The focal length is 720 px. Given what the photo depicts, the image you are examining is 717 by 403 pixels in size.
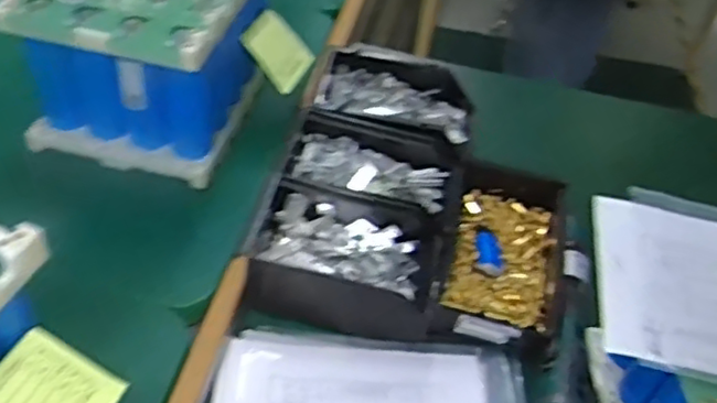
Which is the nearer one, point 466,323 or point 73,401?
point 73,401

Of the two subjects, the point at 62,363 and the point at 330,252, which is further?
the point at 330,252

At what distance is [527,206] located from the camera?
710 millimetres

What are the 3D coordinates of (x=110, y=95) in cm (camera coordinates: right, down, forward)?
(-22.0, -9.4, 63.7)

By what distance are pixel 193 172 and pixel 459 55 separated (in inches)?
55.89

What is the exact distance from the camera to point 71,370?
17.31 inches

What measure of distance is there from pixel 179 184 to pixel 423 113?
0.920 ft

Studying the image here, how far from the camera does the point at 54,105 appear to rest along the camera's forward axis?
2.193ft

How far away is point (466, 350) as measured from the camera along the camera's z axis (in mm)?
624

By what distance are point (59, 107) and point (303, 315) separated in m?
0.30

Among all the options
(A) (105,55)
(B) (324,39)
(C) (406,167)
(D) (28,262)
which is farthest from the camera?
(B) (324,39)

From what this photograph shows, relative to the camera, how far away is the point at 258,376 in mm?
581

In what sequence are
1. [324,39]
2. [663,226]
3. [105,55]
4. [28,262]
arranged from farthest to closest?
[324,39] → [105,55] → [663,226] → [28,262]

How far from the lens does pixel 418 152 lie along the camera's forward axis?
733mm

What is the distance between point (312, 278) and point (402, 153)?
201 millimetres

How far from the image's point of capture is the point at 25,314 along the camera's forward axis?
44.3cm

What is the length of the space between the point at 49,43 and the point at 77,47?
0.115 ft

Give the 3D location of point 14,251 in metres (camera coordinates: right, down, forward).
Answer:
(-0.200, 0.029, 0.419)

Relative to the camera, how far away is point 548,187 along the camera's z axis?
0.69m

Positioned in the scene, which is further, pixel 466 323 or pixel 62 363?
pixel 466 323

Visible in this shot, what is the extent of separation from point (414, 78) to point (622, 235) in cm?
36.1

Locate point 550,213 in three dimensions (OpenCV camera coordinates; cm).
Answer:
(18.8, 1.1, 70.1)

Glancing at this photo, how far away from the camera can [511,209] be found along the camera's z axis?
710 mm
